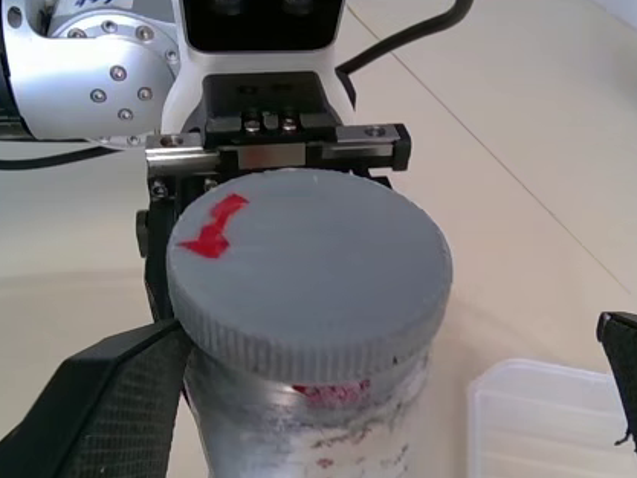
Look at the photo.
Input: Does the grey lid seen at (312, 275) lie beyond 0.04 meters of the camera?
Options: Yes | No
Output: Yes
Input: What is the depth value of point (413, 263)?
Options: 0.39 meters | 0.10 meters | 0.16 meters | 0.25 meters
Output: 0.10 meters
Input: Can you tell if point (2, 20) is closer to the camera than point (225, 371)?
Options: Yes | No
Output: No
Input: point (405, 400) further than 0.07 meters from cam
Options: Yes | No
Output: Yes
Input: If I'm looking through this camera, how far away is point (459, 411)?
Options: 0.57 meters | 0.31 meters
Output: 0.31 meters
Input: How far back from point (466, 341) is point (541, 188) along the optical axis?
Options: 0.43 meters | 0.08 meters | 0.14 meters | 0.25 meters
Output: 0.14 meters
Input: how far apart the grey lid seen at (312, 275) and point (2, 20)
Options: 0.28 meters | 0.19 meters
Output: 0.19 meters
